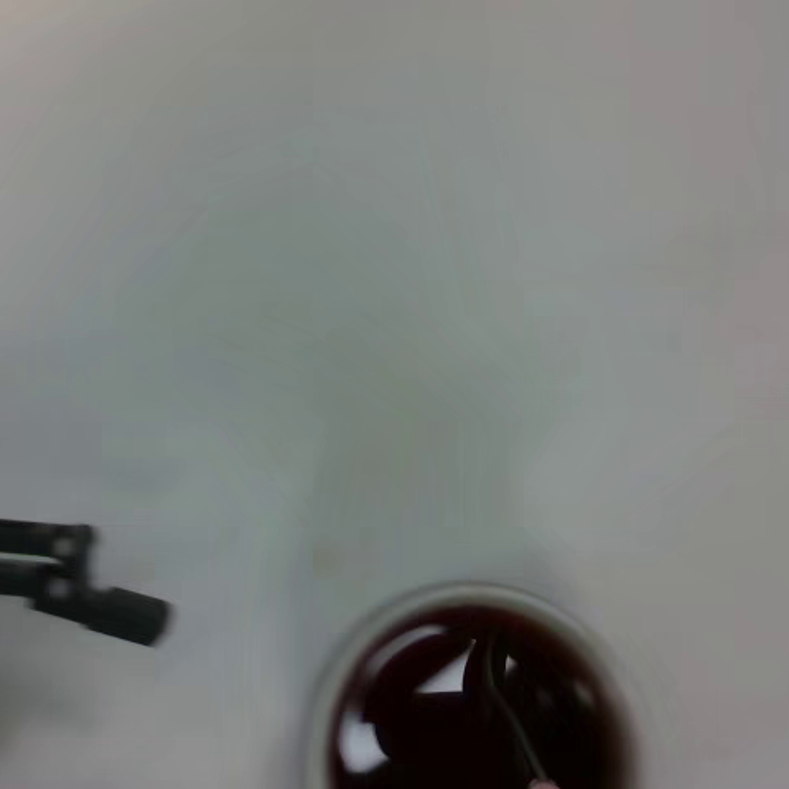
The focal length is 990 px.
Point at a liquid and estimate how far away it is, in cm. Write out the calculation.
Pixel: (420, 723)
Edges: (340, 698), (611, 698)
Size in pixels = 611 − 340 = 271 px
Real size ≈ 8.4 cm
Distance from the camera = focal length × real size ÷ size in pixels = 990 × 8.4 ÷ 271 = 30.7 cm
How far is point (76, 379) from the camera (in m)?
0.36
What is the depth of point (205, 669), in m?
0.32
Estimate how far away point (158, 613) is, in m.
0.23
